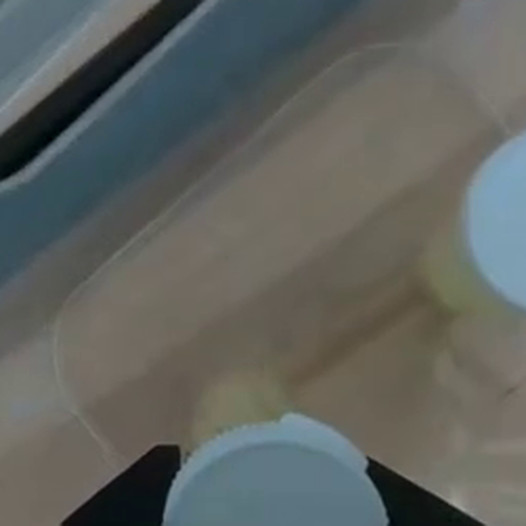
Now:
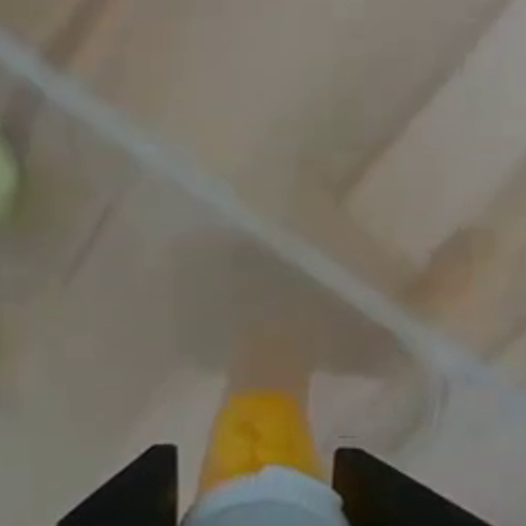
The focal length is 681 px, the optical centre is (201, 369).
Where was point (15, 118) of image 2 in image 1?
out of view
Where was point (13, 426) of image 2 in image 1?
hidden
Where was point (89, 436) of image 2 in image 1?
out of view
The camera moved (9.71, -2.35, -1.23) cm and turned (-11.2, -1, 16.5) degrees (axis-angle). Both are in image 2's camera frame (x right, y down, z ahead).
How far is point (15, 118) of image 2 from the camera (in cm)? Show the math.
Match in image 1: out of view, so can't triangulate
Estimated depth: about 14.1 cm
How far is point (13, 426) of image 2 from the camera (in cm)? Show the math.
Match in image 1: hidden, so can't triangulate
Estimated depth: about 16.5 cm
